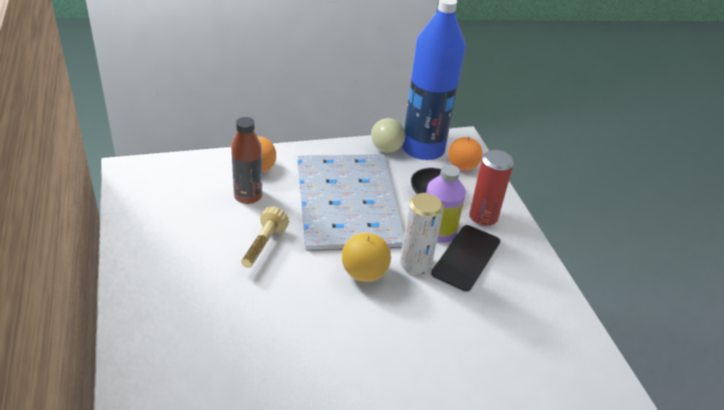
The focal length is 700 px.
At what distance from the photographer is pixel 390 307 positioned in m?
1.07

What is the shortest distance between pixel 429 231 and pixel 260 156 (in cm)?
32.5

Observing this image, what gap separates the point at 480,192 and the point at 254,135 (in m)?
0.39

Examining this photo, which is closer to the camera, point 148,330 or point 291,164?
point 148,330

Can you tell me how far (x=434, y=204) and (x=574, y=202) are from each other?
1797mm

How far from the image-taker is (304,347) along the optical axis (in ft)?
3.28

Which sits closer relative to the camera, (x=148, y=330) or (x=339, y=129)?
(x=148, y=330)

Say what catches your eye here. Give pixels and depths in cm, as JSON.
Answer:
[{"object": "bottle", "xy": [451, 200], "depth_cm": 113.1}, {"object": "can", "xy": [491, 187], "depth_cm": 117.0}, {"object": "book", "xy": [347, 200], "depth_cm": 123.6}]

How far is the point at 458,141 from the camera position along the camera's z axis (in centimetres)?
132.5

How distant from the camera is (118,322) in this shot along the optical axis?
1008mm

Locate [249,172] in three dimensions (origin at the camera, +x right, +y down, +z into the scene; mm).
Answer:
(-191, -54, 1183)

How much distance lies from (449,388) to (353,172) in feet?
1.56

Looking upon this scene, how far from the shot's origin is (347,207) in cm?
122.2

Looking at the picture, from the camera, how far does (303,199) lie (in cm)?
122.9

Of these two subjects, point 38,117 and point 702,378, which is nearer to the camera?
point 38,117

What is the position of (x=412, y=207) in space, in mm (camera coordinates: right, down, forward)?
(77, 3, 1051)

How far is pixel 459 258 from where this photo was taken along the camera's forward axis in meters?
1.15

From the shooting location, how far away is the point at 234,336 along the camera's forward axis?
1.01 meters
